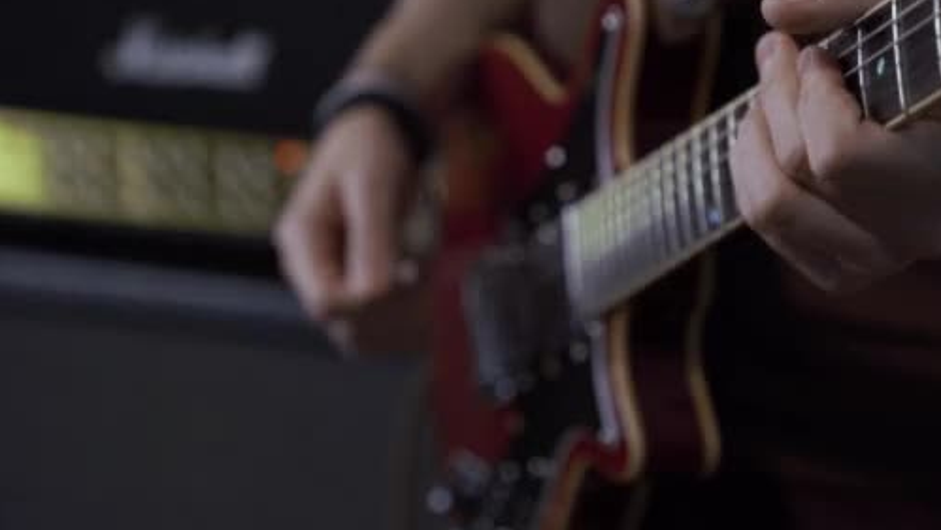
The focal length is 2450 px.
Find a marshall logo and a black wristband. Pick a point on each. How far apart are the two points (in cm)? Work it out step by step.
Marshall logo: at (187, 57), depth ≈ 191.5 cm
Black wristband: at (383, 102), depth ≈ 162.0 cm
Gap in the image plane ≈ 18.1 cm
Depth gap = 191.5 - 162.0 = 29.5 cm
Total distance = sqrt(gap in the image plane^2 + depth gap^2) = sqrt(18.1^2 + 29.5^2) = 34.6 cm
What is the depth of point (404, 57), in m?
1.631
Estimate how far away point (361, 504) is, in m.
2.021
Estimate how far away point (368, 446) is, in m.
2.002
